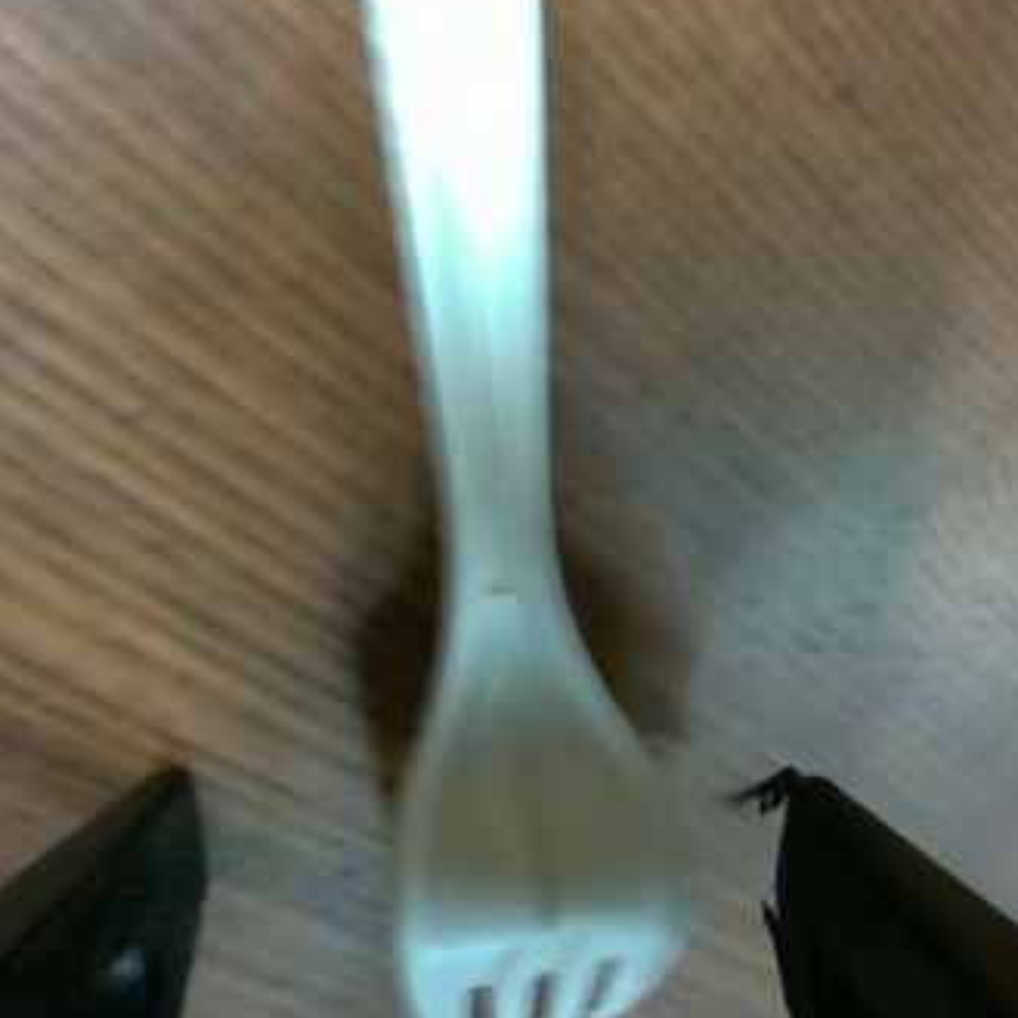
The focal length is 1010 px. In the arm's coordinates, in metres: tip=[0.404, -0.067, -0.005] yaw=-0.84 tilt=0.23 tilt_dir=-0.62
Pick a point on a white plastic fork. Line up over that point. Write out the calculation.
White plastic fork: pixel (543, 920)
Where the gripper would land: (481, 815)
Error right in the picture: about 0.006 m
Error up in the picture: about -0.013 m
Picture right, in the arm's axes = (cos(yaw), sin(yaw)) = (cos(-0.84), sin(-0.84)) = (0.667, -0.745)
Picture up, in the arm's axes = (-sin(yaw), cos(yaw)) = (0.745, 0.667)
Move = error right * picture right + error up * picture up = 0.006 * (0.667, -0.745) + (-0.013) * (0.745, 0.667) = (-0.006, -0.013) m
Goal = tip + move = (0.404, -0.067) + (-0.006, -0.013) = (0.398, -0.080) m
Length of the move = sqrt((-0.006)^2 + (-0.013)^2) = 0.014 m
Lined up before moving (within 0.02 m)? 0.014 < 0.02, so yes
